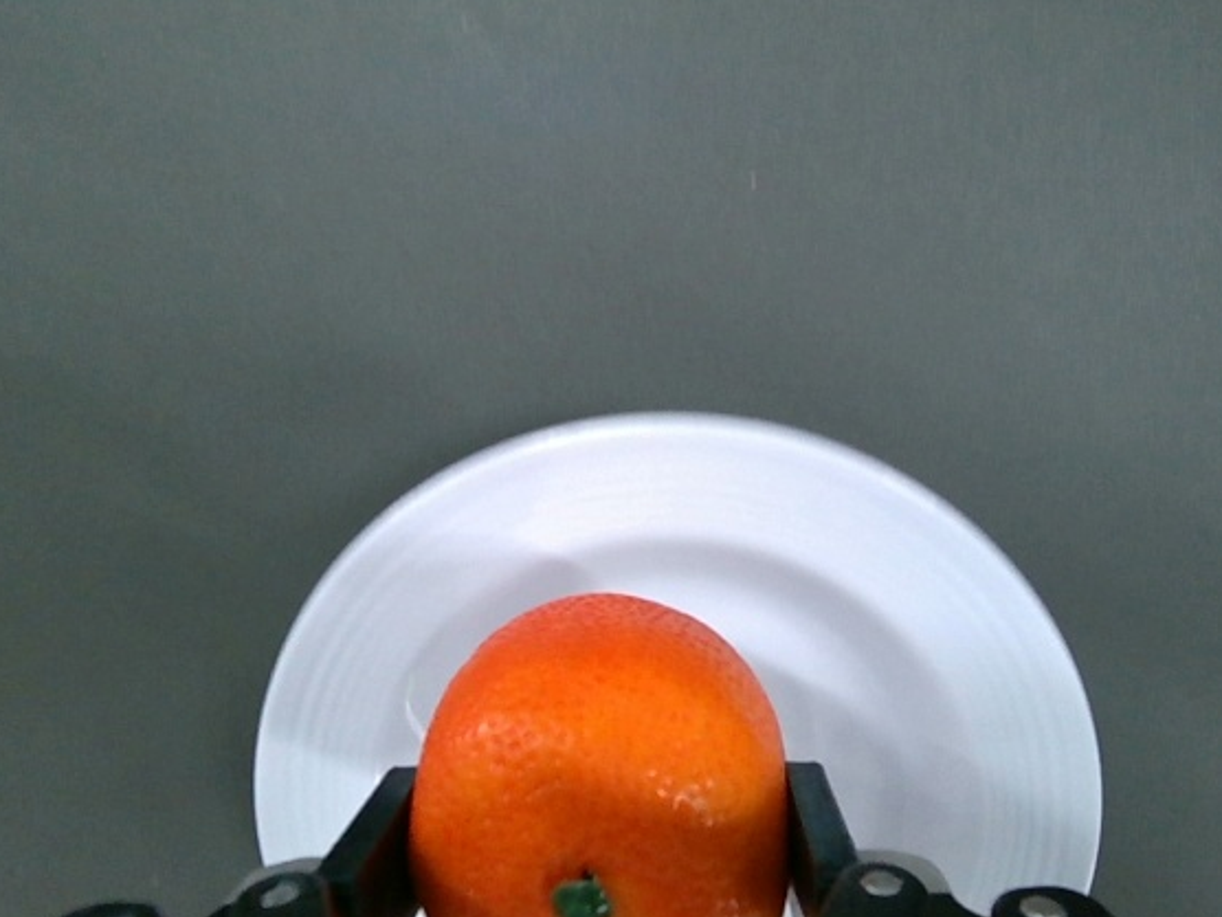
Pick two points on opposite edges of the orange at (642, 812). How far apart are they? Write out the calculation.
True size ≈ 6.0 cm
Opposite edges: (412, 812), (785, 812)
Apparent size = 785 − 412 = 373 px
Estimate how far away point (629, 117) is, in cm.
21.1
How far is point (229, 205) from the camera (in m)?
0.220
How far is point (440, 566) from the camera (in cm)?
20.4
